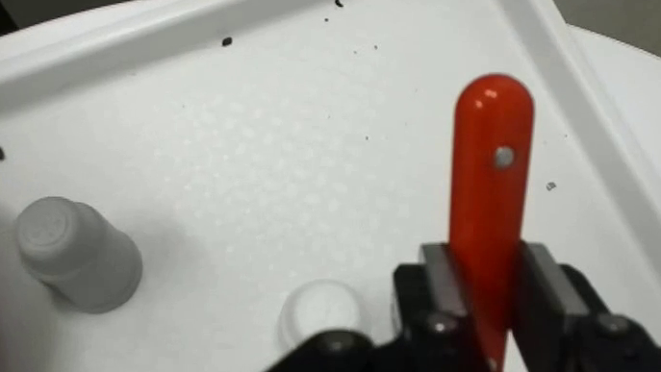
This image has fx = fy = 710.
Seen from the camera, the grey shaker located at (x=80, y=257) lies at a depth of 298 millimeters.
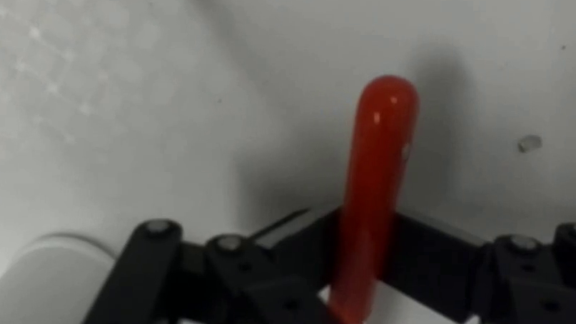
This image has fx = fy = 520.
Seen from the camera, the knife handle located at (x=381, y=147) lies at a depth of 133 millimeters.
